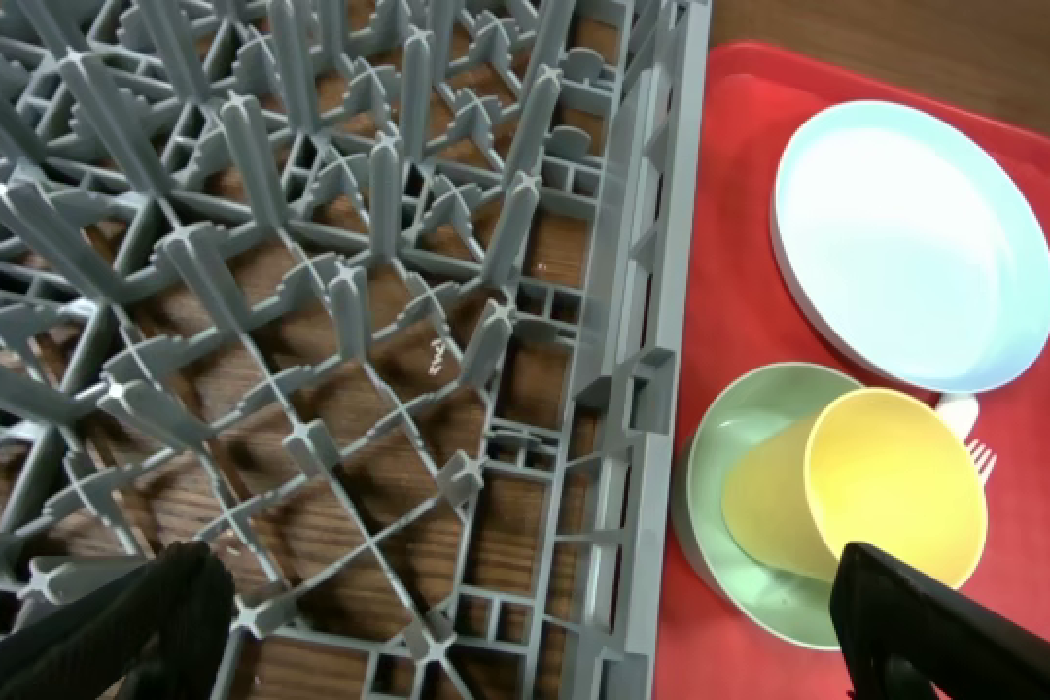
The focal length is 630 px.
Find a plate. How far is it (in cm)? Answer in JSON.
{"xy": [910, 245], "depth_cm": 37.8}
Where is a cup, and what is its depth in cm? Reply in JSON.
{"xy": [883, 485], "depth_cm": 26.6}
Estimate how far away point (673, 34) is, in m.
0.279
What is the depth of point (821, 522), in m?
0.218
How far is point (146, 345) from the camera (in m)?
0.239
